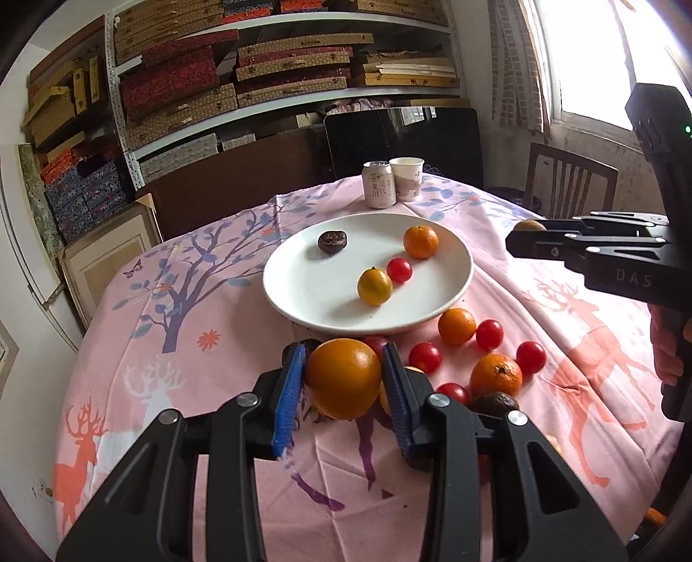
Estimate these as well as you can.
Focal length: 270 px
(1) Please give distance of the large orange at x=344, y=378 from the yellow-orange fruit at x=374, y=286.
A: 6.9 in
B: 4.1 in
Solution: A
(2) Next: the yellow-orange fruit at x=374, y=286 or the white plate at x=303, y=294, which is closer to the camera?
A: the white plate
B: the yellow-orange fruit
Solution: B
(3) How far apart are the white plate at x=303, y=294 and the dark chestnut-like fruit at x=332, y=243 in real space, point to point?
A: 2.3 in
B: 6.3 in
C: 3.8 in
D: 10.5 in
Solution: C
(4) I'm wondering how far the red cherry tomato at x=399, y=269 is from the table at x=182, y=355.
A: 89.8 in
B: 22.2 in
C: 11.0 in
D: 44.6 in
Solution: C
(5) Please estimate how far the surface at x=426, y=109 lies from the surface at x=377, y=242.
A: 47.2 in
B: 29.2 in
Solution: A
